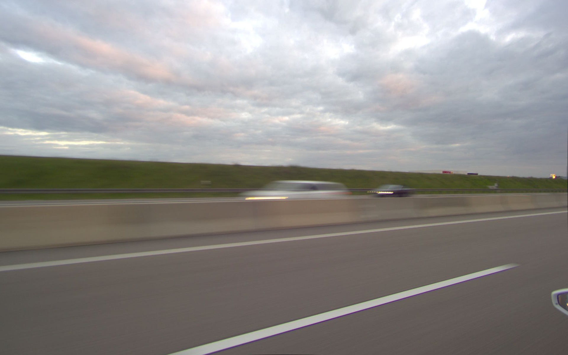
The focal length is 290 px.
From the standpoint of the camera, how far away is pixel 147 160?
34.5 m

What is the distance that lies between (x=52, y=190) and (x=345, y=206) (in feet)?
68.1

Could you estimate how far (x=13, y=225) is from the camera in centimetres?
564

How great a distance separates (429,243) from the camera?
7034 millimetres

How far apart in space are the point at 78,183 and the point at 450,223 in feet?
89.1

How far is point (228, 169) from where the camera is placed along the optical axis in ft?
109

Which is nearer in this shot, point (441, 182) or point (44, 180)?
point (44, 180)

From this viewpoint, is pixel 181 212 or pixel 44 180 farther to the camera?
pixel 44 180

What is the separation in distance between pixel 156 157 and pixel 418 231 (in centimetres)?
2850

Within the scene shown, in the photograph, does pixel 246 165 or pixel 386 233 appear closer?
pixel 386 233

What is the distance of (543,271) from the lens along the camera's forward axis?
5.00m

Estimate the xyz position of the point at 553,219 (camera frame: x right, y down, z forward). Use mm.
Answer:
(11028, 1592, 12036)

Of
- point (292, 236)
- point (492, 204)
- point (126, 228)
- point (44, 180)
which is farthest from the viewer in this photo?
point (44, 180)

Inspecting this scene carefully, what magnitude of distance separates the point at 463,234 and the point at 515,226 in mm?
3375

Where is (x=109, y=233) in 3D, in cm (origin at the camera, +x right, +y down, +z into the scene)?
(-387, 114, 637)

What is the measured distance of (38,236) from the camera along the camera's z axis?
5.74 metres

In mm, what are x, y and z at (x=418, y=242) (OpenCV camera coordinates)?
(3248, 1469, 7137)

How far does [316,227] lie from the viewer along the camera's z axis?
8842mm

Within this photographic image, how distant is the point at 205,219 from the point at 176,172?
79.2 feet

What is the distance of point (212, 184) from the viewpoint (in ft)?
98.2

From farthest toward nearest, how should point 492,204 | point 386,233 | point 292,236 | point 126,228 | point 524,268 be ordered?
point 492,204, point 386,233, point 292,236, point 126,228, point 524,268

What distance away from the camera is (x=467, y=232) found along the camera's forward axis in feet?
28.2

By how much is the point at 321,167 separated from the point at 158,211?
34713mm
